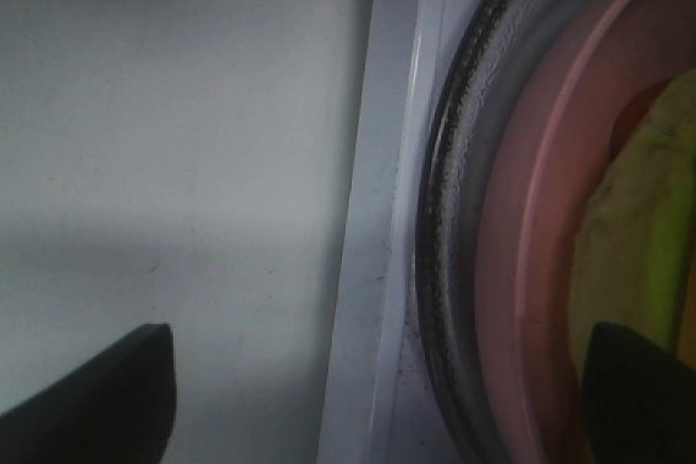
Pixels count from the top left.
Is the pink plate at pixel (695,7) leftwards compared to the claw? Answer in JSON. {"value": false}
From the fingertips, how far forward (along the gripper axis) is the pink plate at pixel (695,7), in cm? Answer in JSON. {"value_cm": 10.3}
